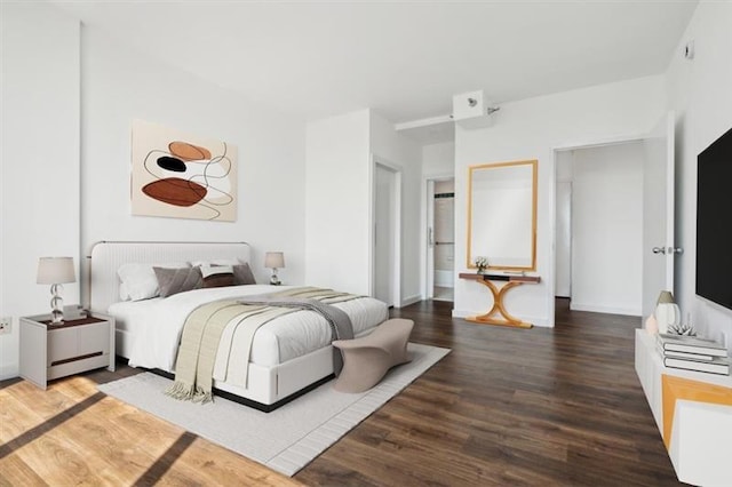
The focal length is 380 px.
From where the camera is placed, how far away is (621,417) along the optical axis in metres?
2.26

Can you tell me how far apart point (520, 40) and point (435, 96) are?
145 cm

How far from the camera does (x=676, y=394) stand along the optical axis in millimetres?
1669

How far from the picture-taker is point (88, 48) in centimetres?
335

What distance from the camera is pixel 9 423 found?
2.15 metres

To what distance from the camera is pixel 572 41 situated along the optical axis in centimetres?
350

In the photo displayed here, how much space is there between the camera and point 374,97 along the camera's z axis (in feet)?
15.9

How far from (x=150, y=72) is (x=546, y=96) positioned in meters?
4.48

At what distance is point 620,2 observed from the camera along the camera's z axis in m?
2.93

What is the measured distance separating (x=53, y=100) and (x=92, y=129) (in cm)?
35

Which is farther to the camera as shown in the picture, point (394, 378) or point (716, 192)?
point (394, 378)

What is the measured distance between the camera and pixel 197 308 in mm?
2801

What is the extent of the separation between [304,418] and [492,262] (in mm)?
3574

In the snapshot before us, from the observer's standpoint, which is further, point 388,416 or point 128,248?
point 128,248

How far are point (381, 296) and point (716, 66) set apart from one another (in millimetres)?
4430

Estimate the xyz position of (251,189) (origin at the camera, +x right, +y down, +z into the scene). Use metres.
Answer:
(-1.48, -0.70, 4.96)

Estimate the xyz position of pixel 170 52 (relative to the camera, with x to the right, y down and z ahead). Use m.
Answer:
(-1.90, -1.87, 3.74)

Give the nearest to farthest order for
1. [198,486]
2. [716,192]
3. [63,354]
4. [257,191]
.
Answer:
[198,486] < [716,192] < [63,354] < [257,191]

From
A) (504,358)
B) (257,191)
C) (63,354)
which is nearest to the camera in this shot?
(63,354)

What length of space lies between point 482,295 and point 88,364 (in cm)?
430

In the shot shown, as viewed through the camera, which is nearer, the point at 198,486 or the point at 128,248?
the point at 198,486

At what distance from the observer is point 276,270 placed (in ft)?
16.5

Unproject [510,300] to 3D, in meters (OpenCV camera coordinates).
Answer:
(1.87, 0.73, 4.96)
